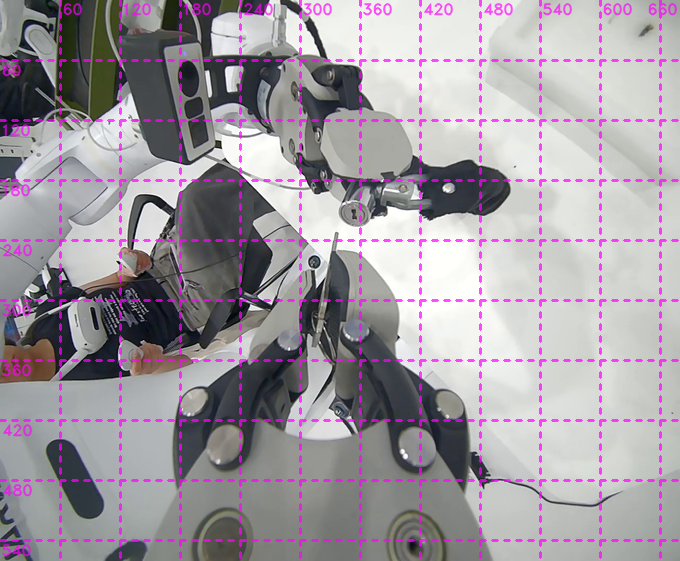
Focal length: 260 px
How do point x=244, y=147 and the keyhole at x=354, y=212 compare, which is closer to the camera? Of point x=244, y=147 and the keyhole at x=354, y=212, nearest the camera position is the keyhole at x=354, y=212.
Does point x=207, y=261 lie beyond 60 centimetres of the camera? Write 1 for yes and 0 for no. 1
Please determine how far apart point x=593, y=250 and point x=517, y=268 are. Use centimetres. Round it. The distance separating point x=593, y=250 and point x=517, y=268 is roughly 9 centimetres.
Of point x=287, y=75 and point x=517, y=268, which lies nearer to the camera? Between point x=287, y=75 and point x=517, y=268, the one that comes first in depth is point x=287, y=75.
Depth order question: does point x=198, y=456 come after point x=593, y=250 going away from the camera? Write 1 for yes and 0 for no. 0
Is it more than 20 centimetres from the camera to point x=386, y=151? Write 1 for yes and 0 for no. 0
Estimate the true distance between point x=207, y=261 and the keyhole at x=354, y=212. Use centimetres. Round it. The distance separating point x=207, y=261 and the keyhole at x=354, y=212 is roughly 73 centimetres.
